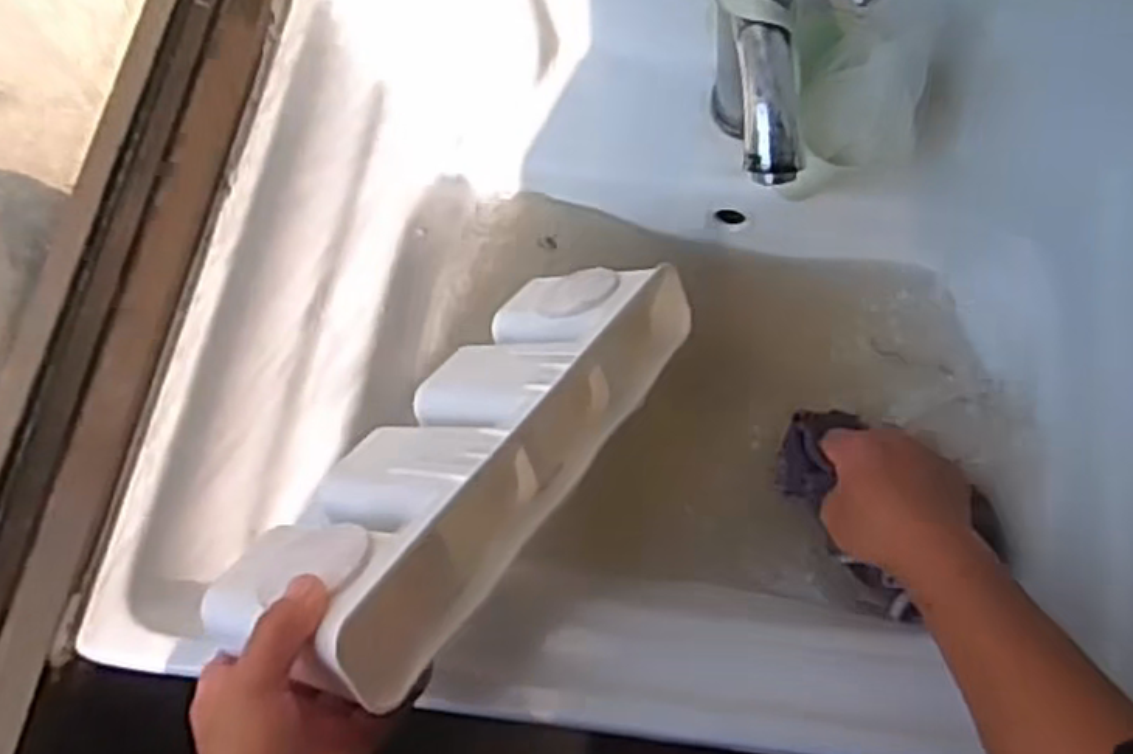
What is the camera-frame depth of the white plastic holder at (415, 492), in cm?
55.4
